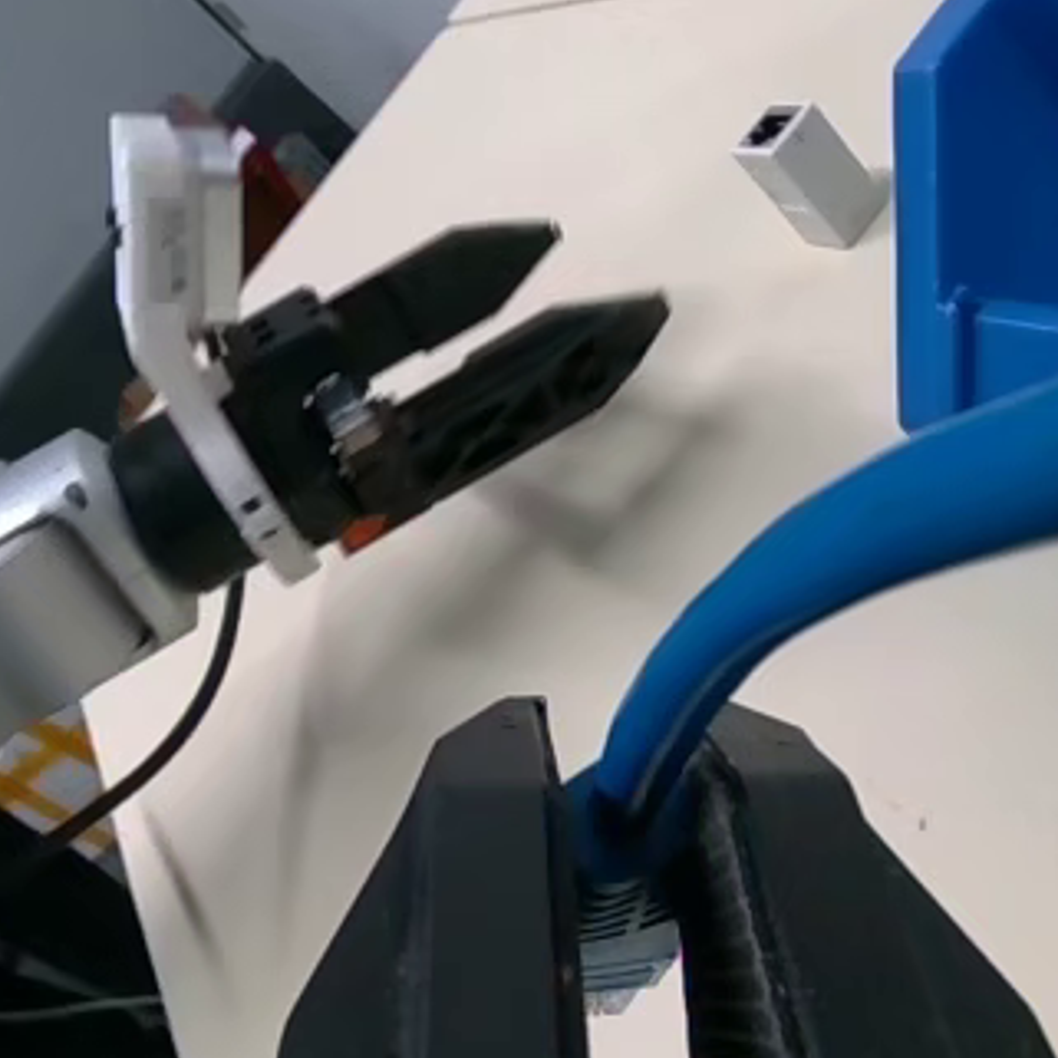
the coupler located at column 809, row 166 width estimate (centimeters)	2.2
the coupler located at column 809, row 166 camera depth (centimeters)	32.2
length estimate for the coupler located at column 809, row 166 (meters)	0.039
